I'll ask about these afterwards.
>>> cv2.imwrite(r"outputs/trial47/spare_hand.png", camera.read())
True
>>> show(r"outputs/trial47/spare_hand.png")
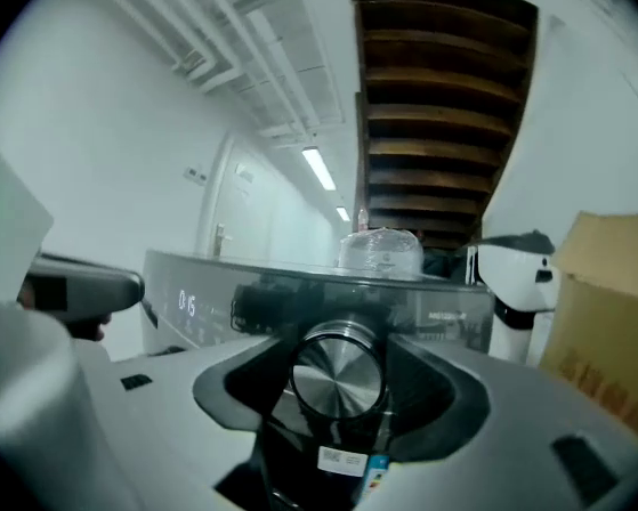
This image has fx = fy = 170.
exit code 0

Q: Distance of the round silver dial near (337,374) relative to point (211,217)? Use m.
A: 1.77 metres
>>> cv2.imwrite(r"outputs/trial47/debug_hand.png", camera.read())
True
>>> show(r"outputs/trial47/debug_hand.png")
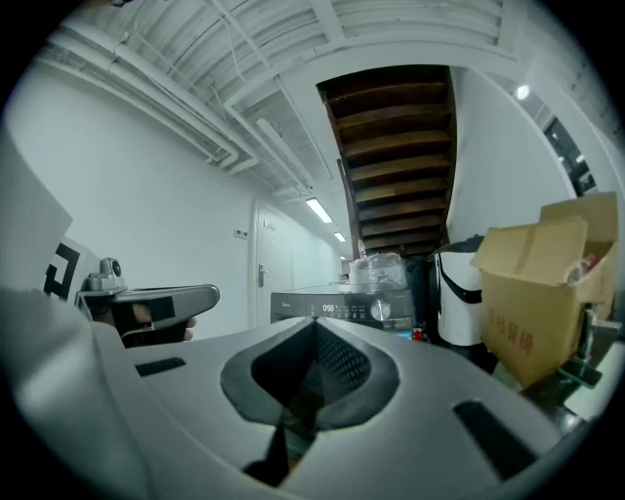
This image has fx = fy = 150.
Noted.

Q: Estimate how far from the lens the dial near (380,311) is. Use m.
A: 0.42 metres
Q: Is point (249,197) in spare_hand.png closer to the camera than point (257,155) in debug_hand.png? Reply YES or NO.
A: NO
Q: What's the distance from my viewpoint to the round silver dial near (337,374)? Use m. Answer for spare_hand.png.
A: 0.08 metres
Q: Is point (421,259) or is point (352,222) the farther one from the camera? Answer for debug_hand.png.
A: point (352,222)
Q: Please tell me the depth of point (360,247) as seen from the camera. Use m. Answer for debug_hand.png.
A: 1.58 metres
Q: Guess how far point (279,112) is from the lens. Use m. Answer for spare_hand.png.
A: 1.56 metres
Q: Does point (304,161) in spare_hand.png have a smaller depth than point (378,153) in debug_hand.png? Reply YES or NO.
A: NO
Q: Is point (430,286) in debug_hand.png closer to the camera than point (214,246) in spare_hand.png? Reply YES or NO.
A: YES
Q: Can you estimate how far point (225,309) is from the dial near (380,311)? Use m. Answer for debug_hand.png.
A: 1.56 metres
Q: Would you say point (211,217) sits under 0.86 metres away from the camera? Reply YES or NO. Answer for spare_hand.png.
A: NO
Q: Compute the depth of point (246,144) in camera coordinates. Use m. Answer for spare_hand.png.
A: 1.74 metres
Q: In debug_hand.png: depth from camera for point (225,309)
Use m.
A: 1.37 metres
